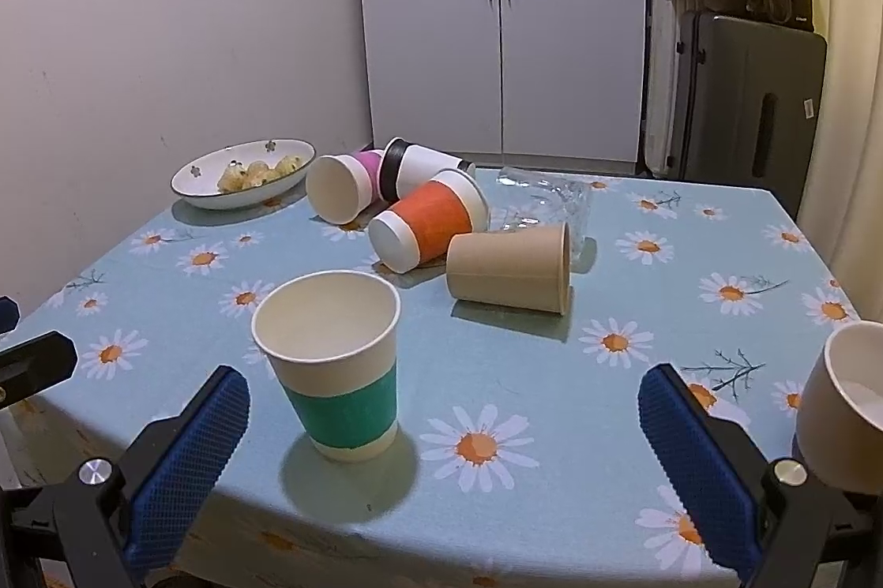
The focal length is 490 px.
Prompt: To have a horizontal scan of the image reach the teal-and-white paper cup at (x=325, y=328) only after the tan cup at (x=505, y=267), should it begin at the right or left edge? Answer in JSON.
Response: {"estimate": "right"}

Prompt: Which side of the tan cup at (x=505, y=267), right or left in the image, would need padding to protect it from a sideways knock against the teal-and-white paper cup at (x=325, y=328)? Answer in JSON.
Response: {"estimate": "left"}

